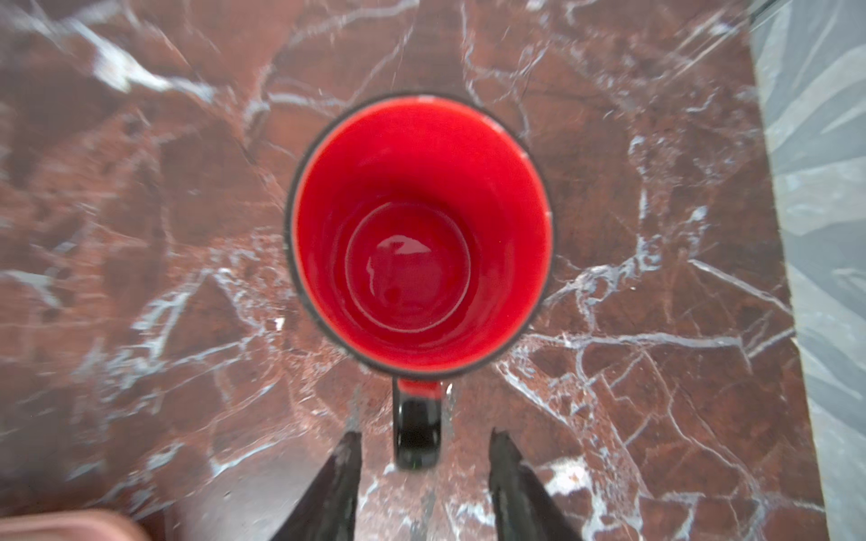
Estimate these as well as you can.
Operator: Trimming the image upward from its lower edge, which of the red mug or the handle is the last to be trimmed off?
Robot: The red mug
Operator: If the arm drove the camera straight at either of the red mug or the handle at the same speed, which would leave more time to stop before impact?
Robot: The red mug
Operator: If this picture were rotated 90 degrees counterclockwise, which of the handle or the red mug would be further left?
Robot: The red mug
